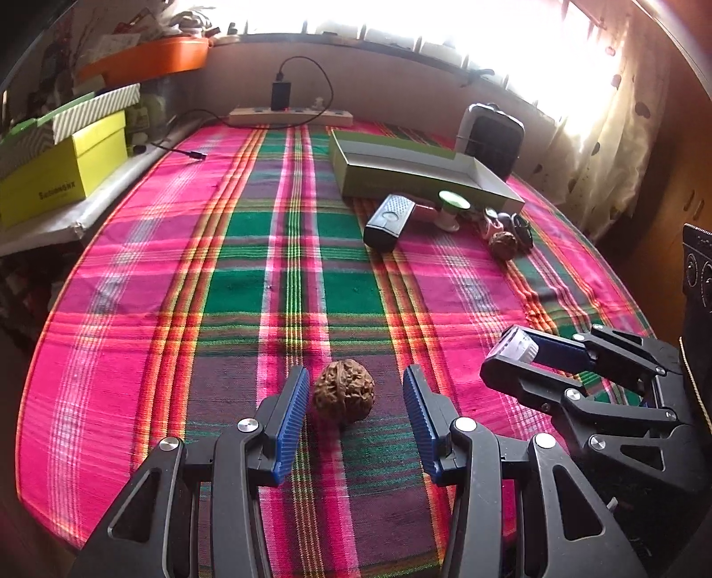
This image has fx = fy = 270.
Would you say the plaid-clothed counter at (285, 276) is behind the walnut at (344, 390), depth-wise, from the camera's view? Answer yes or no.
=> Yes
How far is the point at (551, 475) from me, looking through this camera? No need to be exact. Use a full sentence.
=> From the viewpoint of this photo, the point at (551, 475) is 5 centimeters away.
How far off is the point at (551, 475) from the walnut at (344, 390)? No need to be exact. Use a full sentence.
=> The walnut at (344, 390) and the point at (551, 475) are 9 centimeters apart.
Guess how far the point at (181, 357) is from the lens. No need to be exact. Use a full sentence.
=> The point at (181, 357) is at a depth of 13 centimeters.
